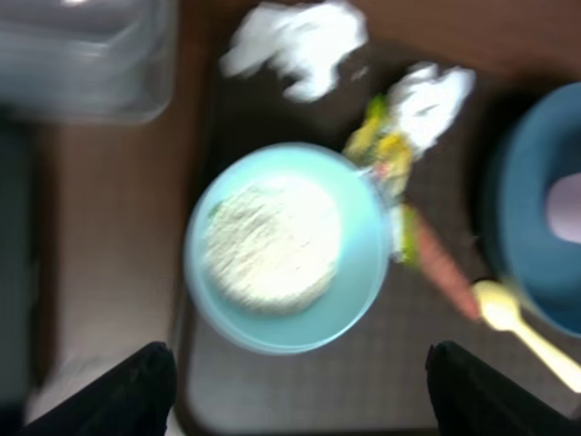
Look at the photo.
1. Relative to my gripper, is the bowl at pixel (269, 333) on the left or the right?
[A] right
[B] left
B
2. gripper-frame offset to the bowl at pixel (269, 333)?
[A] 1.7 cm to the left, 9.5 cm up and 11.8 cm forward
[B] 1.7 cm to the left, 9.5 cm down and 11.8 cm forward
B
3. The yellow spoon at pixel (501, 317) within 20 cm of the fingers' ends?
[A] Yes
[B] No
B
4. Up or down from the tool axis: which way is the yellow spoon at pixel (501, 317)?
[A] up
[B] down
B
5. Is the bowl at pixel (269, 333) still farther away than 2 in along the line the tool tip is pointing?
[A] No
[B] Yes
B
